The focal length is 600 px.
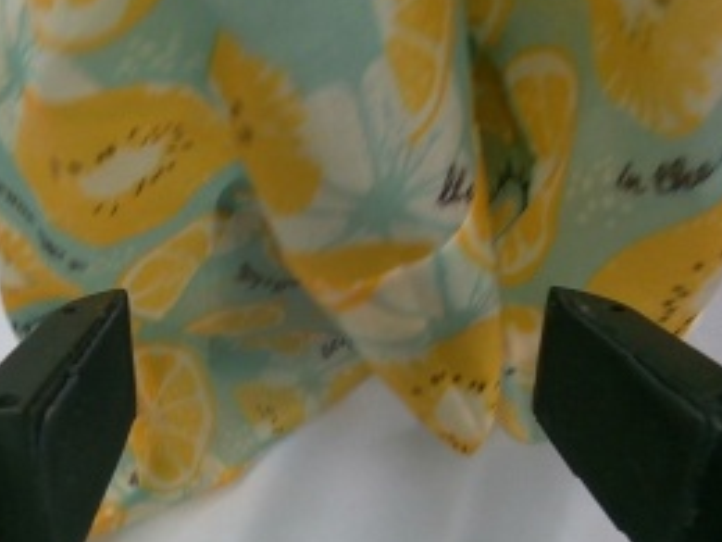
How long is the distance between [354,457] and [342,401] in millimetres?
23

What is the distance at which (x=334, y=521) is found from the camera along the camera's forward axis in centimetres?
21.7

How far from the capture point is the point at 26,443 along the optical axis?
0.196ft

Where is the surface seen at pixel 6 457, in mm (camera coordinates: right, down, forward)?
(-38, 20, 60)

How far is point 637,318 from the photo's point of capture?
0.093 meters

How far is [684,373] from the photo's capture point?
79 millimetres

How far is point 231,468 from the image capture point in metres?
0.209

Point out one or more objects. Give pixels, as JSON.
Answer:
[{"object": "cloth", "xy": [356, 207]}]

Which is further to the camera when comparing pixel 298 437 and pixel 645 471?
pixel 298 437

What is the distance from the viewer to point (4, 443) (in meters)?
0.060

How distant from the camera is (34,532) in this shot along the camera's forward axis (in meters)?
0.062

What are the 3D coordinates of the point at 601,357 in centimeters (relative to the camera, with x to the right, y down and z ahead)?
(3.3, 1.2, 8.8)

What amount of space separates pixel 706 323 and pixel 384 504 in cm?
19.3

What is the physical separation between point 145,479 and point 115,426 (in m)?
0.112

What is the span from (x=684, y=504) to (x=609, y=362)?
2.0 cm

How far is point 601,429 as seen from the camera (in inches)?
3.49

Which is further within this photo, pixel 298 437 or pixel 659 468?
pixel 298 437
